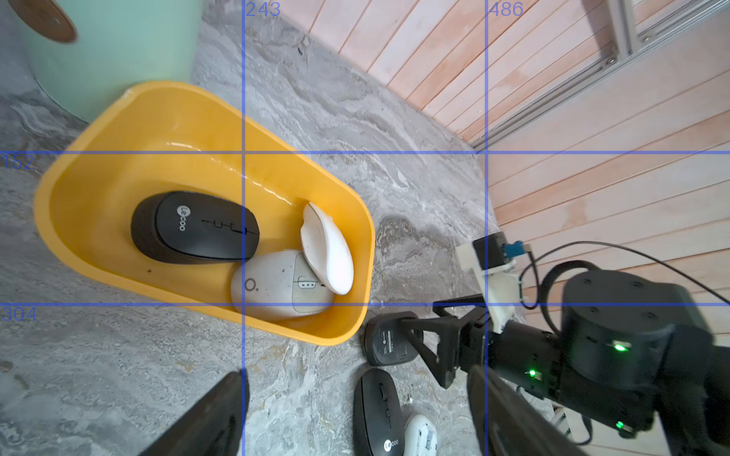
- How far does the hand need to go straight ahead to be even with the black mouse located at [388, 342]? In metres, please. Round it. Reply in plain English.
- Moving straight along its axis, the tool tip reaches the level of the black mouse located at [388, 342] after 0.16 metres.
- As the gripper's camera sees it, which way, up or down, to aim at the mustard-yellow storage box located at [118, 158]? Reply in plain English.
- Pointing the TCP at the mustard-yellow storage box located at [118, 158] means moving it in the image up.
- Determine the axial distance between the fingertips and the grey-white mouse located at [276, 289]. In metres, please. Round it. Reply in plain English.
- Along the tool axis, the grey-white mouse located at [276, 289] sits beyond the tool tip by 0.13 metres.
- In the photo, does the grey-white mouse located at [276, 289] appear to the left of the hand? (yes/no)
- Yes.
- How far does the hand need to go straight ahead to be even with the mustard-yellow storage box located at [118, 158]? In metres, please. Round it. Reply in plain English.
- The approach-axis offset between the TCP and the mustard-yellow storage box located at [118, 158] is 0.14 metres.
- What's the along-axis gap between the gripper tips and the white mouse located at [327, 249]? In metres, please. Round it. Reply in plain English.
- The white mouse located at [327, 249] lies ahead of the gripper tips, along the gripper axis, by 0.15 metres.
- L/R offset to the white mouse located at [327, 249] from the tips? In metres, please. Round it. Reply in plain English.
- The lateral move that lines the hand up with the white mouse located at [327, 249] is 0.03 metres to the left.
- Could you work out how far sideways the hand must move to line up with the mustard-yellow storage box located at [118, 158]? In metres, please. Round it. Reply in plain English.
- Compared with the fingertips, the mustard-yellow storage box located at [118, 158] sits off to the side by 0.19 metres to the left.
